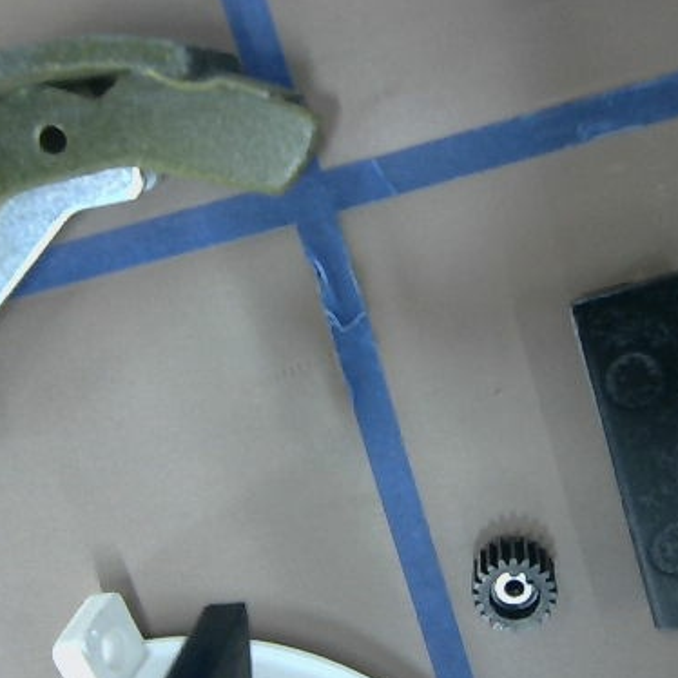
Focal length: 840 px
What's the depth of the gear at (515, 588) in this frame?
21.7 centimetres
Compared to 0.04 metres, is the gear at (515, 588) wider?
No
